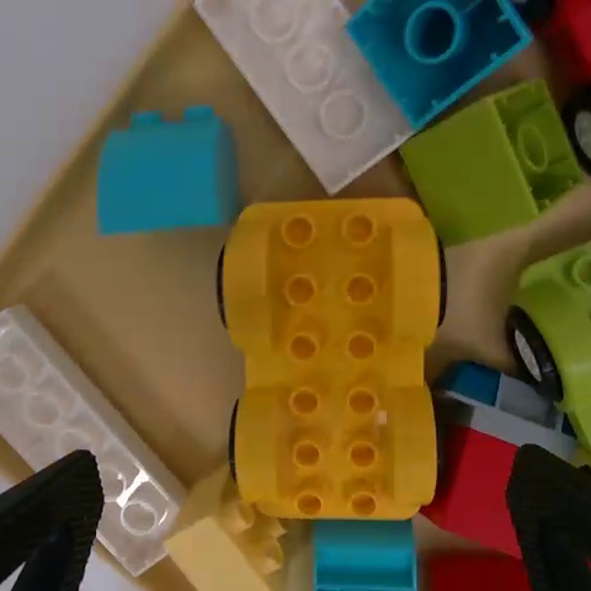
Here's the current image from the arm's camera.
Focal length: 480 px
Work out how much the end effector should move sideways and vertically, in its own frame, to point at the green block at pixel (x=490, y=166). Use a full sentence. Aligning the claw with the green block at pixel (x=490, y=166) in the gripper's frame takes 47 mm to the right and 50 mm up.
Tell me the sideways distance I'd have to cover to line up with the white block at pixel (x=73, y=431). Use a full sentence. With respect to the gripper tips, the lateral displacement of the white block at pixel (x=73, y=431) is 79 mm to the left.
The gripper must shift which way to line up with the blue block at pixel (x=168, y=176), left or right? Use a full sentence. In the photo, the blue block at pixel (x=168, y=176) is found to the left of the gripper.
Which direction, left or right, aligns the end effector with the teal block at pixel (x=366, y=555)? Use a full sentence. In this image, the teal block at pixel (x=366, y=555) sits on the gripper's right.
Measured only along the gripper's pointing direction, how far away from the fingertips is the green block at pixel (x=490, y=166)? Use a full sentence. The along-axis distance from the fingertips to the green block at pixel (x=490, y=166) works out to 54 mm.
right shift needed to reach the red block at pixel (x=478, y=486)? Yes
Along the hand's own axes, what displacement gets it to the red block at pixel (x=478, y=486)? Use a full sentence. Using the gripper's own axes, the move from the fingertips to the red block at pixel (x=478, y=486) is 51 mm to the right, 38 mm down and 32 mm forward.
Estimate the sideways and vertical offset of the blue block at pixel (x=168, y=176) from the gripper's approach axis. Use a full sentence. In the gripper's frame, pointing the fingers straight at the blue block at pixel (x=168, y=176) calls for a shift of 37 mm to the left and 45 mm up.
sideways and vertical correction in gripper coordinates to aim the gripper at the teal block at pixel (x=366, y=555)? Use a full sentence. The sideways and vertical offset from the gripper's axis to the teal block at pixel (x=366, y=555) is 19 mm to the right and 64 mm down.
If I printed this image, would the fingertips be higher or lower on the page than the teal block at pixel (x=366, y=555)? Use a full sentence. In the image, the fingertips appear higher than the teal block at pixel (x=366, y=555).
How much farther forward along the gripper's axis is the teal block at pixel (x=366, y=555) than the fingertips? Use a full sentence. In the pointing direction, the distance still to close between the jaws and the teal block at pixel (x=366, y=555) is 28 mm.
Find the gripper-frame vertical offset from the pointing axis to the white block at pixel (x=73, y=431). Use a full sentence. The TCP, moving up or down in the tool frame to center on the white block at pixel (x=73, y=431), needs to go 39 mm down.
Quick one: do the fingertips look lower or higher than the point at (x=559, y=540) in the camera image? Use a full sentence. The fingertips are higher in the camera image.
